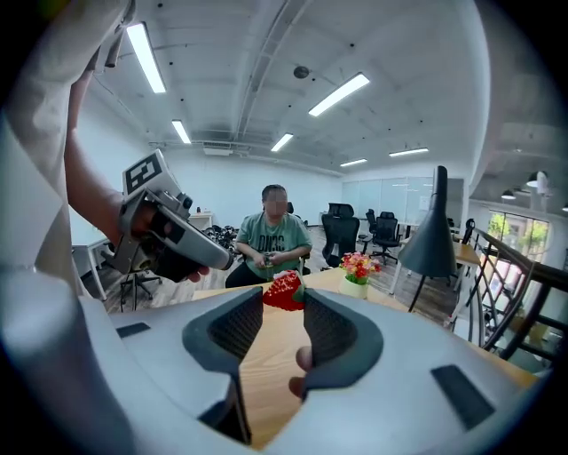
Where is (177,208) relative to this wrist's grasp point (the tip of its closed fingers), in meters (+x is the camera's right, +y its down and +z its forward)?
(-0.143, -0.074, 0.050)

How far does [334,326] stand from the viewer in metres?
0.061

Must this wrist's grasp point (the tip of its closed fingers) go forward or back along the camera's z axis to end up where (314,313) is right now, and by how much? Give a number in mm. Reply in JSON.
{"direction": "back", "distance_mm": 25}

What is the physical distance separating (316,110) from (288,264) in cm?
248.4

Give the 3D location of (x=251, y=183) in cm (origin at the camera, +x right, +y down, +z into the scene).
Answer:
(-126.2, -151.8, 483.4)

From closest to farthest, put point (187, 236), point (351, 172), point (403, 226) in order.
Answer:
point (187, 236) → point (403, 226) → point (351, 172)

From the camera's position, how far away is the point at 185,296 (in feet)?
4.393

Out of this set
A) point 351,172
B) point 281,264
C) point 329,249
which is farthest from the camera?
point 351,172

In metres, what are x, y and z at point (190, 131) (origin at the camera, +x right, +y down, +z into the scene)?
(-2.971, -2.880, 3.164)

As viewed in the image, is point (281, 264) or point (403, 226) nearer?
point (281, 264)

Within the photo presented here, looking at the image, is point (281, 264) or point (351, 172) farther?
point (351, 172)

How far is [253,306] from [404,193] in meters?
5.526

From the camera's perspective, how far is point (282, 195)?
40.43 inches

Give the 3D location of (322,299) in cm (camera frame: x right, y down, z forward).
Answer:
(2.4, 4.8, 7.7)

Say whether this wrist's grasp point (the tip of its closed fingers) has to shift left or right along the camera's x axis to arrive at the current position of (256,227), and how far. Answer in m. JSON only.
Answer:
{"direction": "left", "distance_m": 0.231}

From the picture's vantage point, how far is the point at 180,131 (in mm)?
2194

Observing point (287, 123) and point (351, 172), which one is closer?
point (287, 123)

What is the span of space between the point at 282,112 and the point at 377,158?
3.961m

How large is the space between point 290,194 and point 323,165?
6.452 ft

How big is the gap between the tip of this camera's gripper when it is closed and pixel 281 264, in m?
0.964

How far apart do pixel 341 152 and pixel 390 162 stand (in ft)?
7.085

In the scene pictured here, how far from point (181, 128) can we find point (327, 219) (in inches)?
135.67

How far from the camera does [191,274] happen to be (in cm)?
15.6

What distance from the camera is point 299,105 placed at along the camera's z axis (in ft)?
8.695

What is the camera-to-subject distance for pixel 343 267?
503 millimetres

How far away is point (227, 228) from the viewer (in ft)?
14.085

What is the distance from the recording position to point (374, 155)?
439.1cm
